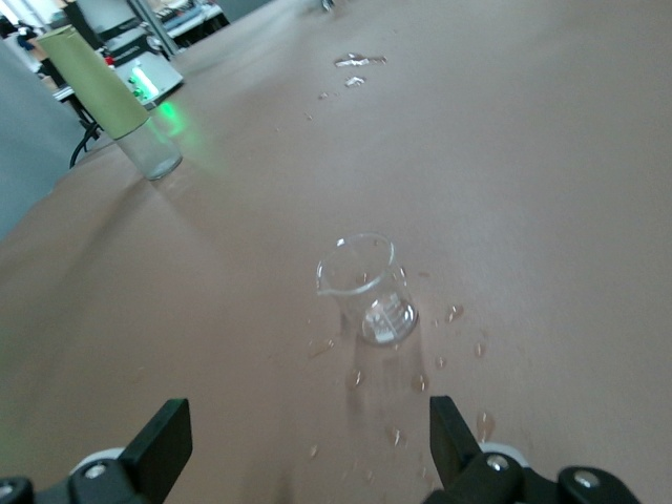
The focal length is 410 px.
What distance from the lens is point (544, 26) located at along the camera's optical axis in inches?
19.20

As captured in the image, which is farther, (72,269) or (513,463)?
(72,269)

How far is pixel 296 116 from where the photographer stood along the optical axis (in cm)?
62.3

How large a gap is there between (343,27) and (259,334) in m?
0.783

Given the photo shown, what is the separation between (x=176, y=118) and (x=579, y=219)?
89.3cm

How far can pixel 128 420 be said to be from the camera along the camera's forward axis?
321 mm

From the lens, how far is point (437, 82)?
504 millimetres

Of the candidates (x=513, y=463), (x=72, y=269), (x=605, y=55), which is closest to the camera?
(x=513, y=463)

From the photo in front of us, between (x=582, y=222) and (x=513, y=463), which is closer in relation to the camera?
(x=513, y=463)

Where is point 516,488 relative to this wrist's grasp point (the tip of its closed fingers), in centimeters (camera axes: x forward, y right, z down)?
(-6.9, 5.3, -0.4)

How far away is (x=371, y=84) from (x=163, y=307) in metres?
0.413

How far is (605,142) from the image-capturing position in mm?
314

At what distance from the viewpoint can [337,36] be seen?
84.6 centimetres

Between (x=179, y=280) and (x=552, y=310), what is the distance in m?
0.354

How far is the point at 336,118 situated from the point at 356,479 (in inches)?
17.91

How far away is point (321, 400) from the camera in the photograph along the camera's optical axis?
0.262 m

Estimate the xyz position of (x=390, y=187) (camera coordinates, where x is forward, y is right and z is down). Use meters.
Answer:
(0.391, 0.050, -0.064)

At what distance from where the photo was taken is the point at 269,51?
1.010 m

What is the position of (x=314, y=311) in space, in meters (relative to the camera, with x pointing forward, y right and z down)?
(0.319, -0.019, 0.045)

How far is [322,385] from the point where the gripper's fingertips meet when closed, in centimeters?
10.9

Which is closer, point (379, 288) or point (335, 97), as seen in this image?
point (379, 288)

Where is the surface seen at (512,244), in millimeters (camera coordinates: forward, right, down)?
(284, 123, -7)

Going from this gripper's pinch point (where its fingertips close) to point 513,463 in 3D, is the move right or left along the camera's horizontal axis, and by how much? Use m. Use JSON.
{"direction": "right", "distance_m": 0.056}

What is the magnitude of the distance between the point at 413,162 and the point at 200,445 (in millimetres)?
308

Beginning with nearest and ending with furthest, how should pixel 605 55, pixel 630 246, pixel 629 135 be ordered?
1. pixel 630 246
2. pixel 629 135
3. pixel 605 55

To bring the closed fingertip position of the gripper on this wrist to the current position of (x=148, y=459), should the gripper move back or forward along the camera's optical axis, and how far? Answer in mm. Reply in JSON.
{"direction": "back", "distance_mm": 49}

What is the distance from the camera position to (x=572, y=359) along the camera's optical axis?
0.216 metres
